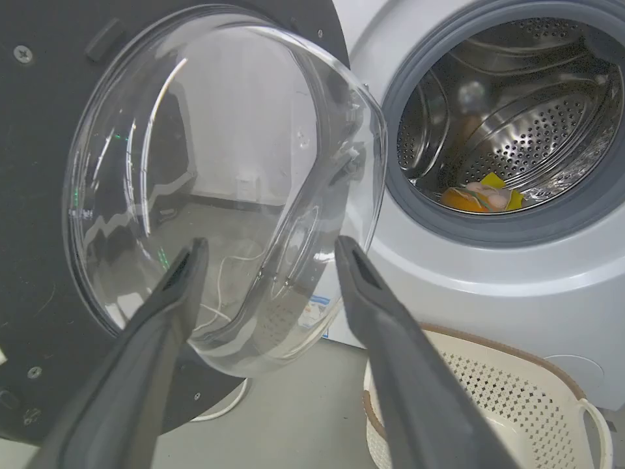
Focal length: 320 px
straight-line distance the surface at column 515, row 401 to the surface at column 280, row 219 (cm): 58.9
the surface at column 450, row 156 camera depth (cm): 83.3
the surface at column 74, row 54 vs the surface at column 387, row 230 farther: surface at column 387, row 230
the surface at column 412, row 58–the surface at column 556, row 341 distance (cm): 50.1
lens-to-surface at column 515, row 401 distance (cm): 58.3
estimated depth of the surface at column 556, row 341 (cm): 55.3
